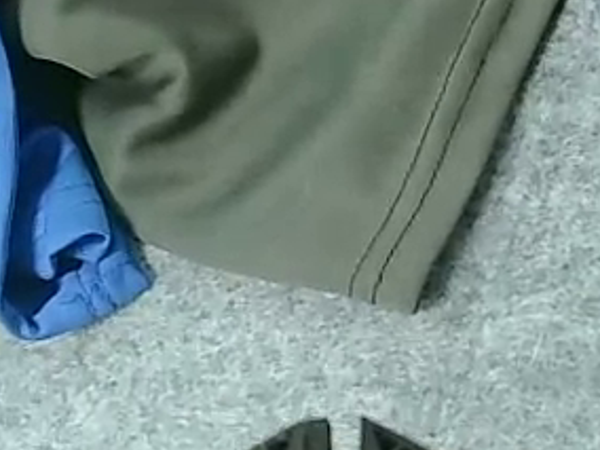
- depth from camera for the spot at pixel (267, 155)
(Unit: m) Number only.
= 0.279
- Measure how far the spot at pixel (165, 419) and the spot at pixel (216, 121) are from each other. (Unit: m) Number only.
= 0.089
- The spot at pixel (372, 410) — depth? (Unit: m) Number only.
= 0.260
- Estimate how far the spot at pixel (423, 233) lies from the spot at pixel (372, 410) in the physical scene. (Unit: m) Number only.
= 0.051
